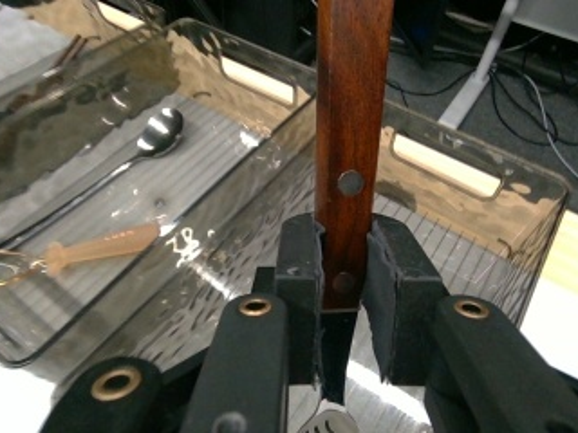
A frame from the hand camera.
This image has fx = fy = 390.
Q: Range to the wooden-handled fork near (351, 136)? Measure in inches.
A: Roughly 3.2 inches
Q: depth of point (168, 242)
Measure in inches.
A: Roughly 8.5 inches
Q: Give me the range from the camera to point (89, 193). Measure in inches.
A: Roughly 12.8 inches
Q: Is point (31, 394) nearer the camera than the small tan-handled spoon near (62, 255), or is it the reverse?
A: Point (31, 394)
Q: Which has the larger distance to the camera, point (29, 291) or point (566, 103)?
A: Point (566, 103)
Q: Give me the depth of point (53, 186). Measure in inches.
A: Roughly 12.8 inches
Q: Could you estimate how far point (353, 311) is from the camera? Measure in inches.
A: Roughly 3.8 inches
